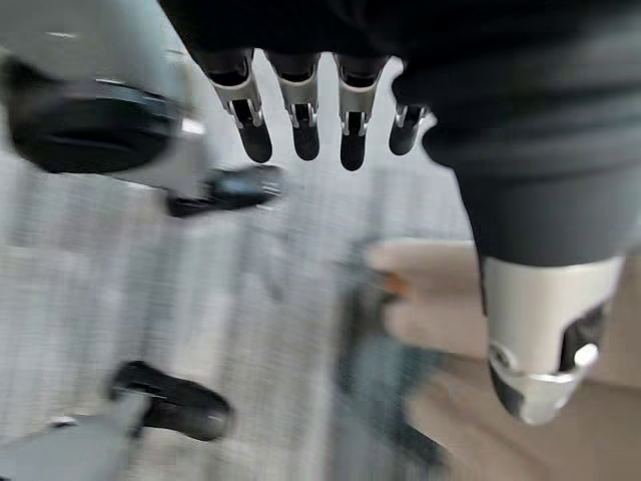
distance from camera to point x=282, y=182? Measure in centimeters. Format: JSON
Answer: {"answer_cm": 55.6}
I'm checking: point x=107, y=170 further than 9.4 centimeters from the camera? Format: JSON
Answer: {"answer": true}
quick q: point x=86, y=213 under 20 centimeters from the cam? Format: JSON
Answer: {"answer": false}
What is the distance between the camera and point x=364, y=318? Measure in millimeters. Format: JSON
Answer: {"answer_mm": 562}
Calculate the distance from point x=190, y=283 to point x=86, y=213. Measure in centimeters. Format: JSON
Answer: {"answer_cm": 20.3}
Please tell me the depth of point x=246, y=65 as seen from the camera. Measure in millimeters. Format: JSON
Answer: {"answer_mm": 113}
